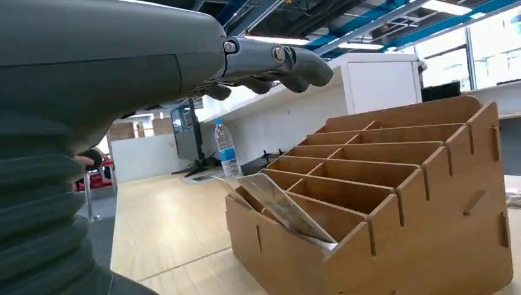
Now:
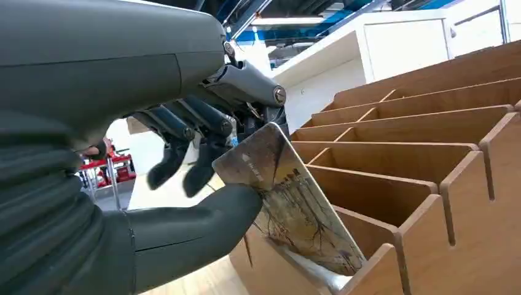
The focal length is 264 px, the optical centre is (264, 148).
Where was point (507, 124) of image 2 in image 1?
[438, 153]
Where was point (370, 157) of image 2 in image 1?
[352, 171]
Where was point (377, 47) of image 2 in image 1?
[359, 81]
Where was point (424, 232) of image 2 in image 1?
[386, 216]
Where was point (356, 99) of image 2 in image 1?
[341, 125]
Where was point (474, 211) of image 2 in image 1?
[416, 206]
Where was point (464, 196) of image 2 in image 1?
[410, 196]
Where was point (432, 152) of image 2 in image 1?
[394, 169]
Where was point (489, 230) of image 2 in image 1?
[425, 219]
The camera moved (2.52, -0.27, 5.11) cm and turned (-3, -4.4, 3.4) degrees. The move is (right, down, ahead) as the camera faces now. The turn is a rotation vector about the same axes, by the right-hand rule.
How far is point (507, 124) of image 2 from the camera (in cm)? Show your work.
Same point in image 1: (438, 153)
Lens distortion: small
Without the rotation = (438, 153) rotated by (3, 4.4, -3.4) degrees = (469, 128)
Parallax in x = 469 - 507 = -38 px
Pixels from centre = 469 - 264 = 205 px
Depth = (focal length × move right - pixels from centre × move ahead) / parallax = (264 × 2.52 - 205 × 5.11) / (-38) = (665.28 - 1047.55) / (-38) = -382.27 / (-38) = 10.1 cm
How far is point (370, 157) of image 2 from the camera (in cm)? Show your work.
Same point in image 1: (352, 171)
Lens distortion: small
Without the rotation = (352, 171) rotated by (3, 4.4, -3.4) degrees = (376, 152)
Parallax in x = 376 - 370 = 6 px, too small to triangulate
Depth ≈ 14.8 cm
